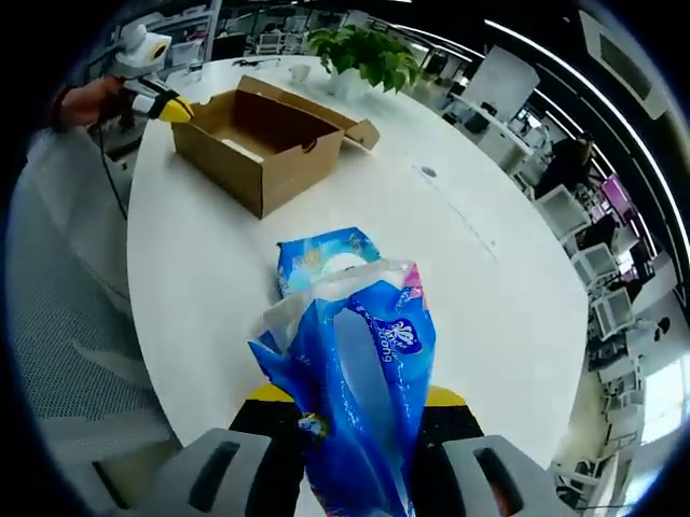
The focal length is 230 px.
How far into the scene is the spot at (290, 119), counting from the camera? Use mm. A rough figure will do. Reply in plain English.
Looks like 308 millimeters.
What's nearer the camera in this picture, the box near (264, 135) or the wipes pack near (323, 259)? Reply in plain English.
The wipes pack is closer to the camera.
Tell me the distance from the camera to the soft blue-and-white plastic pack near (362, 355). Use mm. A rough figure will do. Reply in plain English.
75 millimeters.
